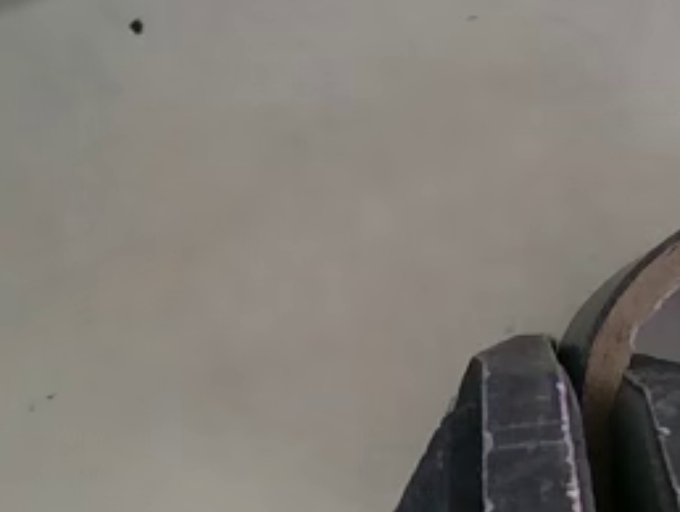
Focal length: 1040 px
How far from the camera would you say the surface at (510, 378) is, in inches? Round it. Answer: About 4 in.
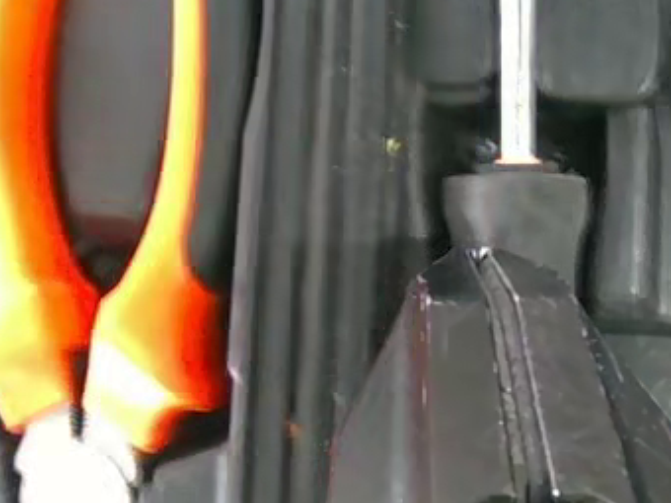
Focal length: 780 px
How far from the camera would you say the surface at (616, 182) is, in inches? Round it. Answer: About 4 in.
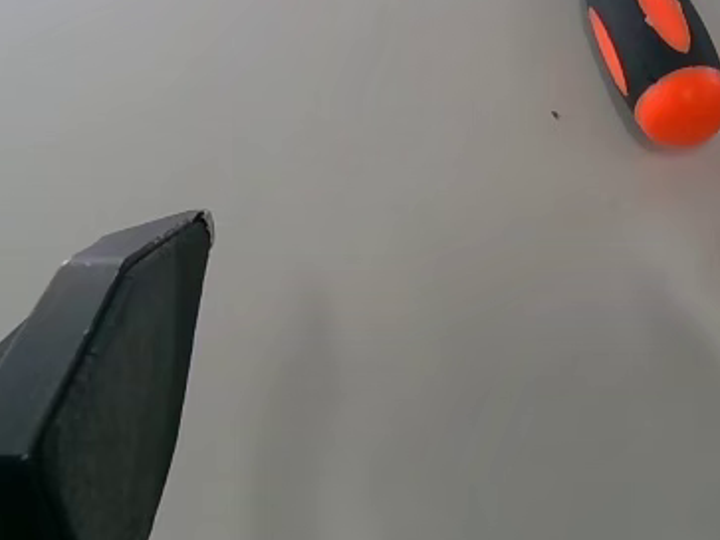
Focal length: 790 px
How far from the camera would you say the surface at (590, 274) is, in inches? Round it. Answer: About 6 in.
